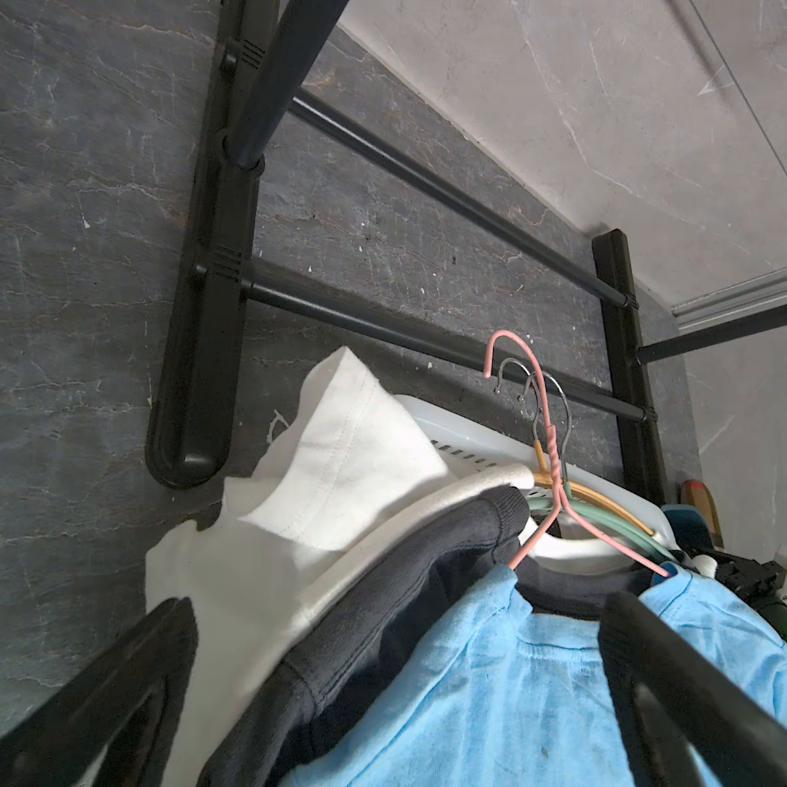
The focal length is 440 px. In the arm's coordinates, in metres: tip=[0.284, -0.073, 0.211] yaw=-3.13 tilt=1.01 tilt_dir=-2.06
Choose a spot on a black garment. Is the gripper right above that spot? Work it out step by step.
Black garment: pixel (417, 566)
Spot straight below the gripper: (178, 585)
Offset right in the picture ≈ 0.060 m
Offset up in the picture ≈ 0.009 m
Picture right, in the arm's axes = (cos(yaw), sin(yaw)) = (cos(-3.13), sin(-3.13)) = (-1.000, -0.012)
Picture up, in the arm's axes = (-sin(yaw), cos(yaw)) = (0.012, -1.000)
Move = offset right × picture right + offset up × picture up = 0.060 × (-1.000, -0.012) + 0.009 × (0.012, -1.000) = (-0.060, -0.010) m
Goal = tip + move = (0.284, -0.073) + (-0.060, -0.010) = (0.224, -0.083) m
Distance to move = √((-0.060)² + (-0.010)²) = 0.061 m
Lined up (within 0.02 m)? 0.061 ≥ 0.02, so no
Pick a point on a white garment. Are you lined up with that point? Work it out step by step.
White garment: pixel (334, 462)
Spot straight below the gripper: (178, 585)
Offset right in the picture ≈ 0.027 m
Offset up in the picture ≈ 0.048 m
Picture right, in the arm's axes = (cos(yaw), sin(yaw)) = (cos(-3.13), sin(-3.13)) = (-1.000, -0.012)
Picture up, in the arm's axes = (-sin(yaw), cos(yaw)) = (0.012, -1.000)
Move = offset right × picture right + offset up × picture up = 0.027 × (-1.000, -0.012) + 0.048 × (0.012, -1.000) = (-0.026, -0.048) m
Goal = tip + move = (0.284, -0.073) + (-0.026, -0.048) = (0.258, -0.121) m
Distance to move = √((-0.026)² + (-0.048)²) = 0.055 m
Lined up (within 0.02 m)? 0.055 ≥ 0.02, so no
